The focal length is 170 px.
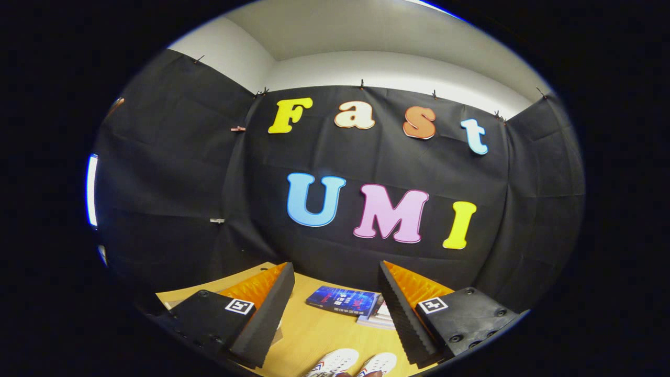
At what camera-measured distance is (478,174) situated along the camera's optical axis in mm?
737

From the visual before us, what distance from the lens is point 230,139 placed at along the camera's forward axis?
3.446ft

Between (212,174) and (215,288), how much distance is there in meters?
0.830

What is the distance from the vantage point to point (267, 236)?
101.9 centimetres

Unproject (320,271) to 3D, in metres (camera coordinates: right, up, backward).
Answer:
(-0.108, -0.499, -0.890)

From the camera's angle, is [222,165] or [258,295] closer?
[258,295]

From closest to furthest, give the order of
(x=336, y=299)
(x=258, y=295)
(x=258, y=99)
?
1. (x=258, y=295)
2. (x=336, y=299)
3. (x=258, y=99)

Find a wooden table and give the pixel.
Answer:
[314, 327]

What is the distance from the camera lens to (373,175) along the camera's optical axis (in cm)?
88.1

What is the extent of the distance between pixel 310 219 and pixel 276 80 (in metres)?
1.615

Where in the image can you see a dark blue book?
[343, 300]

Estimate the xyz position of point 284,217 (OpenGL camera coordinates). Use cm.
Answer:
(-32.9, -15.2, -98.4)

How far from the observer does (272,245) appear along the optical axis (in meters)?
1.009

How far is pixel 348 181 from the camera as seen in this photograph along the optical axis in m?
0.910

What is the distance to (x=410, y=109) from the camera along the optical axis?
869 mm

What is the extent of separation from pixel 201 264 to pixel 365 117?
58.08 inches

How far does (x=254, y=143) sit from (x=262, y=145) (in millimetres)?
97

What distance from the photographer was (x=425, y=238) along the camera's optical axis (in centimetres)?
78.9

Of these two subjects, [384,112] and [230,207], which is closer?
[384,112]
